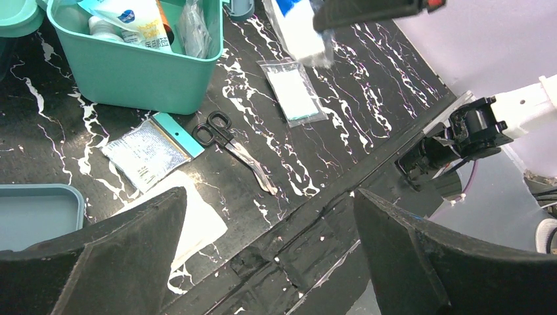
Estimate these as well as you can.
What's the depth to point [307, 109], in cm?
about 48.3 cm
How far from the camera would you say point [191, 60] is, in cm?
about 28.9 cm
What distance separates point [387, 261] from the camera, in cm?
about 10.6 cm
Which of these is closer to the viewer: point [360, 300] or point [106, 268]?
point [106, 268]
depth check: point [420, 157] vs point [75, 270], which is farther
point [420, 157]
